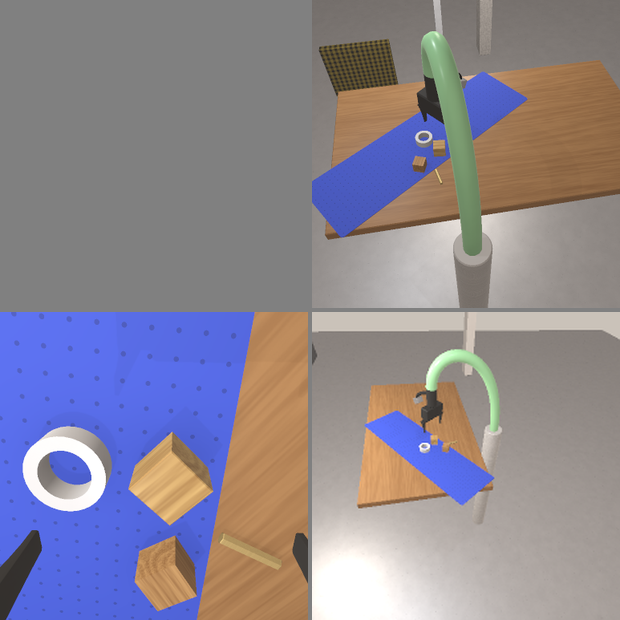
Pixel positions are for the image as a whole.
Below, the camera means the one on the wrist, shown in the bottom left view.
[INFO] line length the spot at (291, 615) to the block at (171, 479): 18 cm
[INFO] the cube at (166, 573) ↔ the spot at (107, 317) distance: 15 cm
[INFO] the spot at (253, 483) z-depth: 20 cm
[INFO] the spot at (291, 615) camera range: 25 cm
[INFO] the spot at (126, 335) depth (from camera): 17 cm
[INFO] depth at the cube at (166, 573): 20 cm
